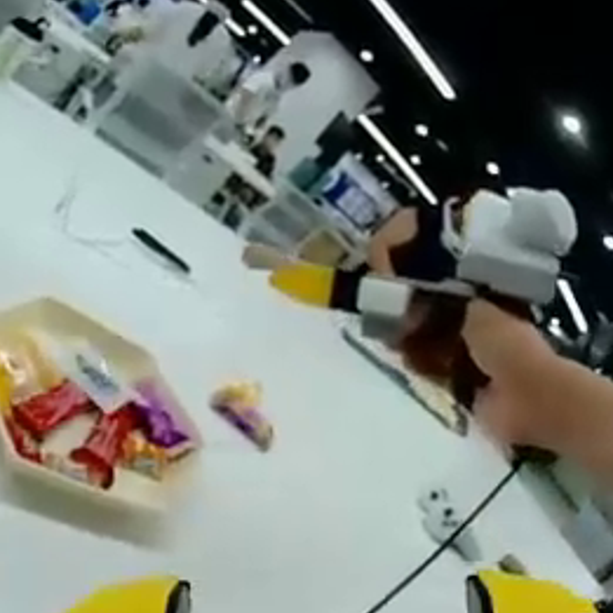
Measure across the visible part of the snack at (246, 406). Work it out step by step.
Actual span ≈ 7.4 cm
Edges: (223, 387), (271, 428)
Span in the image = √((271 - 223)² + (428 - 387)²) = 63 px
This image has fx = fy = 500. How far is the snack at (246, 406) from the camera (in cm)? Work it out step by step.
Distance = focal length · actual span / span in the image = 500 · 7.4 / 63 = 58.7 cm
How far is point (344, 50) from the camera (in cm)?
508.1
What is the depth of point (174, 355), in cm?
56.8
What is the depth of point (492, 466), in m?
1.639
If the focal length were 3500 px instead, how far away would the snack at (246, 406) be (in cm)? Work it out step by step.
Distance = focal length · actual span / span in the image = 3500 · 7.4 / 63 = 411.1 cm
